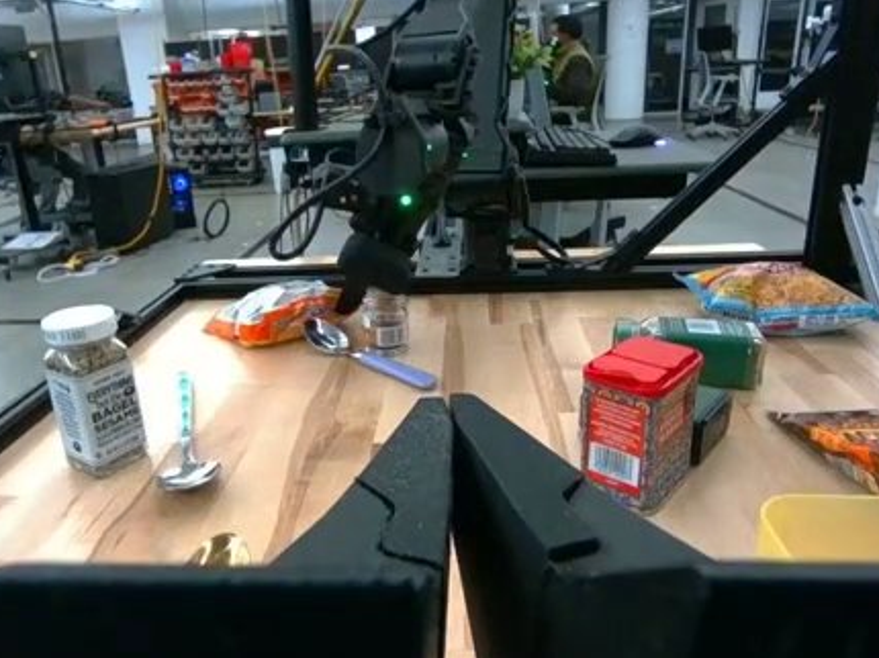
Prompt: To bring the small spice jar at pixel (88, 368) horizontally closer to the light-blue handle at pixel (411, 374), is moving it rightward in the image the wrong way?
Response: no

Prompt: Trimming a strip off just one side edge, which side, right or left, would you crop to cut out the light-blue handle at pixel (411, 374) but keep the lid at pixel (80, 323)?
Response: right

